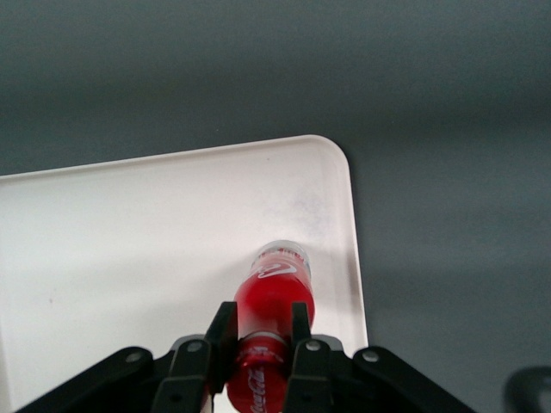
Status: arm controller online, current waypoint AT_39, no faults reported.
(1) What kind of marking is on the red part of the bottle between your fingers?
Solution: White curly lettering
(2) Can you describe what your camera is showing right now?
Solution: My black gripper is around a red bottle lying on a pale tray, which rests on a dark grey-green surface.
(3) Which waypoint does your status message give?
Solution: AT_39
(4) If you measured from the camera, how much farther would the spot at column 165, row 310 be than the spot at column 255, row 298? No need to be exact.
Solution: The spot at column 165, row 310 sits 145 mm further back.
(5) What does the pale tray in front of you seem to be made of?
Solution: It looks like it is made of smooth plastic.
(6) Judging by depth only, is the small red coke bottle near column 273, row 296 nearer to the viewer than the pale beige-pink tray near column 129, row 240? Reply YES or NO.
Solution: YES
